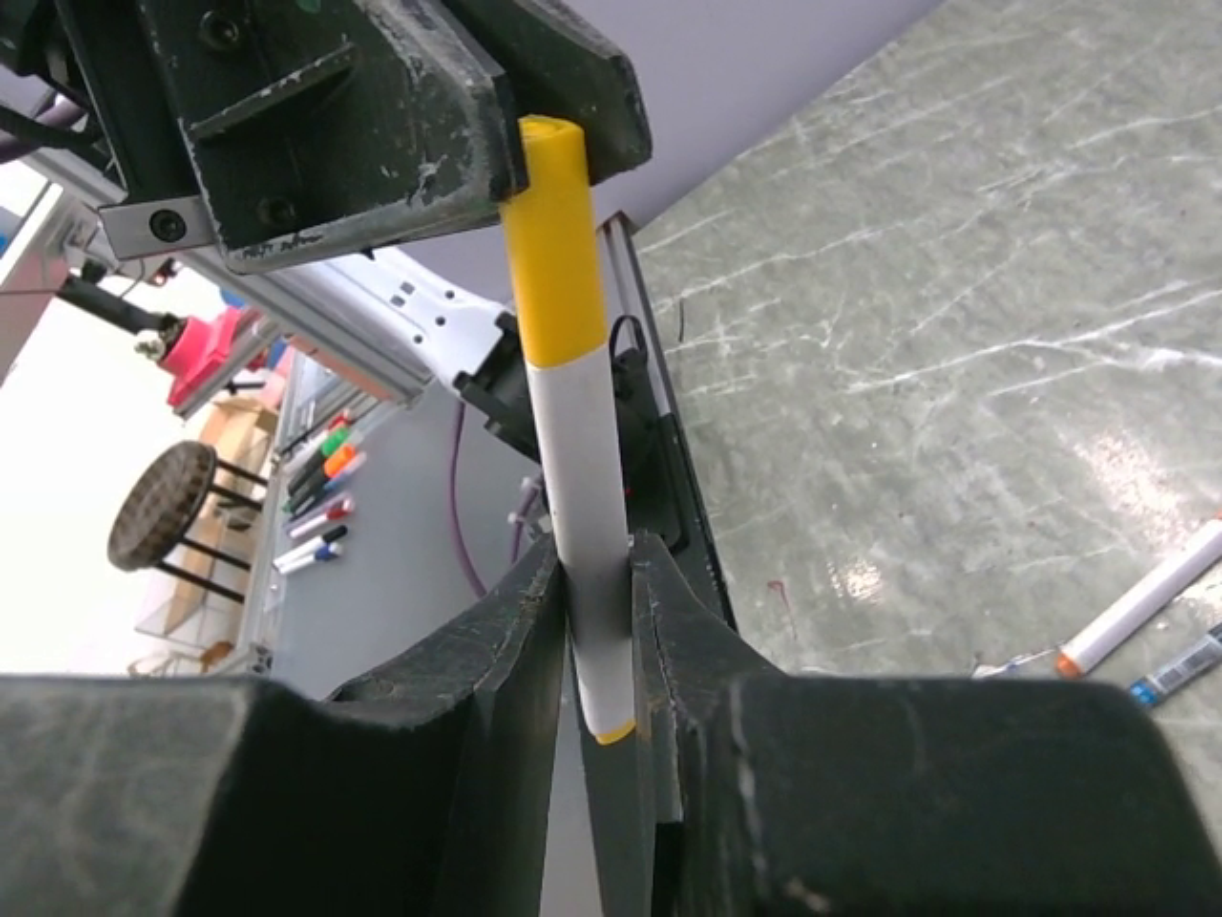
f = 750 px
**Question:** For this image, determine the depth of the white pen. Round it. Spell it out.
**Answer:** Twelve centimetres.

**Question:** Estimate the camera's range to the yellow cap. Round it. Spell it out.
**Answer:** Ten centimetres.

